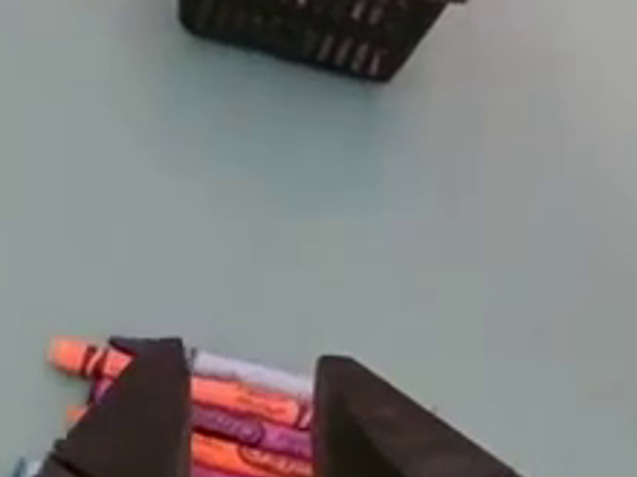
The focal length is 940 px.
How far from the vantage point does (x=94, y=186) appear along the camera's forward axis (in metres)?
0.30

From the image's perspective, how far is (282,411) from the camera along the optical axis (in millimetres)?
256

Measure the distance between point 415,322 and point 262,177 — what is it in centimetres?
7.3

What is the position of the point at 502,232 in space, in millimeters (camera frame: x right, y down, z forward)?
(62, -2, 342)

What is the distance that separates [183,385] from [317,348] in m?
0.19

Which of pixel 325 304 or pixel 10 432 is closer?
pixel 10 432

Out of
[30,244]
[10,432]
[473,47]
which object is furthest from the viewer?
[473,47]

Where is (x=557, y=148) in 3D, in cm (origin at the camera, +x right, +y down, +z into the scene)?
(9.1, -3.5, 38.4)

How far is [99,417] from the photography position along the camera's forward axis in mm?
84

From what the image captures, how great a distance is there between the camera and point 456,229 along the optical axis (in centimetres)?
33.6

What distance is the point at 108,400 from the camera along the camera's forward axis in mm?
90

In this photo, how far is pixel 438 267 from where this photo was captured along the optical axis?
321mm

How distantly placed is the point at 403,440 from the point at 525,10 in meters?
0.39

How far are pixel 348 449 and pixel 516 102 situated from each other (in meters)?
0.32

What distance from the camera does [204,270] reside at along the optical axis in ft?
0.96

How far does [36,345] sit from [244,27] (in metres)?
0.16

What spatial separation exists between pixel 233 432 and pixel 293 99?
15.4 cm

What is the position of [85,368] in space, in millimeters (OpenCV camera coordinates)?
(-64, 36, 251)

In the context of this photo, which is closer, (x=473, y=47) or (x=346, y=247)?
(x=346, y=247)

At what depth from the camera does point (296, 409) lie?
0.26 meters

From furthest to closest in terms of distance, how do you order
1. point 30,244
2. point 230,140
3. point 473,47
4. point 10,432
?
point 473,47 > point 230,140 > point 30,244 > point 10,432

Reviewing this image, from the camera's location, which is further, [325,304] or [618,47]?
[618,47]

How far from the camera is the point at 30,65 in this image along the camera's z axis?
33.7cm
